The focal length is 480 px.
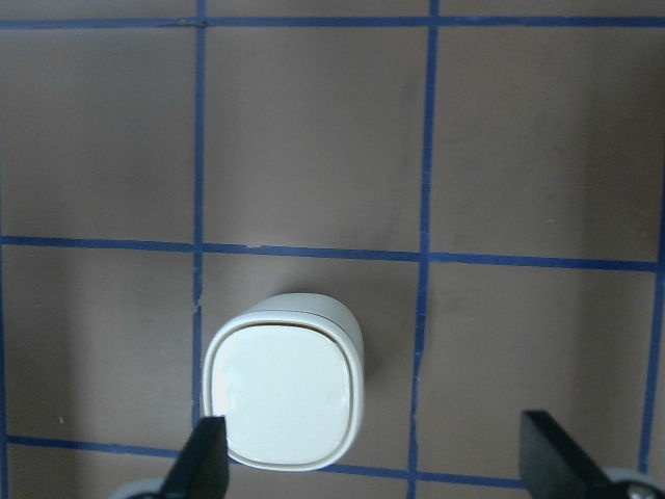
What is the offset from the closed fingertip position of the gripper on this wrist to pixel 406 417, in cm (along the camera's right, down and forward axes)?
(6.2, 12.2, 35.3)

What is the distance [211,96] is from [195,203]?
4.54 inches

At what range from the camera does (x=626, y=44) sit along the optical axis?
470 millimetres

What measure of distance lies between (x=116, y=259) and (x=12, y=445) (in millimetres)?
261

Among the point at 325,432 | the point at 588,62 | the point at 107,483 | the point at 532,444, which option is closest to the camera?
the point at 532,444

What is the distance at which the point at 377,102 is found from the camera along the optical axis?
49.6 centimetres

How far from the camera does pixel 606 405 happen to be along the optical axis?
0.492 meters

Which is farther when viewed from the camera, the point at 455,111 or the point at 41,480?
the point at 41,480

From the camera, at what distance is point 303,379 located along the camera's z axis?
0.379m

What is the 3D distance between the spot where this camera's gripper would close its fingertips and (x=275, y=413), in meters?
0.244

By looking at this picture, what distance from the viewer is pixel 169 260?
528 mm

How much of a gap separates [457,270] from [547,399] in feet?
0.534

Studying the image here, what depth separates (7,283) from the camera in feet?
1.797

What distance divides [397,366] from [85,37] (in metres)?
0.490

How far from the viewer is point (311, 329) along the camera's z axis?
37.8 centimetres

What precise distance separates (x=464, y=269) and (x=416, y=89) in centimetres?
19.2

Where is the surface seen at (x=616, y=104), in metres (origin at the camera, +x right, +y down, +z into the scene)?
(0.275, -0.141, 0.474)

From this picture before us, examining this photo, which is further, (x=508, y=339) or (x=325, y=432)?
(x=508, y=339)

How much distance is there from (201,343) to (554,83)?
459mm

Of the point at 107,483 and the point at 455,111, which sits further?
the point at 107,483

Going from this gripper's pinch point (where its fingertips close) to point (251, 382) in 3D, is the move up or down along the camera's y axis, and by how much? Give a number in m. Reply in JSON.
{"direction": "down", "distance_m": 0.048}

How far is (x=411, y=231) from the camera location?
50.1 cm

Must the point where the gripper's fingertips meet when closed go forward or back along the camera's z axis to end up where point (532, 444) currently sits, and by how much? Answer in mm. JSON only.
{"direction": "back", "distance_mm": 23}

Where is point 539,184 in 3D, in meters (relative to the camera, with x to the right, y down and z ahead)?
(0.203, -0.063, 0.486)

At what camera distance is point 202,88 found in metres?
0.513

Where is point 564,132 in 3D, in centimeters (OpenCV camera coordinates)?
(22.6, -11.4, 48.0)

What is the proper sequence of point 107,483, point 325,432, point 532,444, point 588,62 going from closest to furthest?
point 532,444 < point 325,432 < point 588,62 < point 107,483
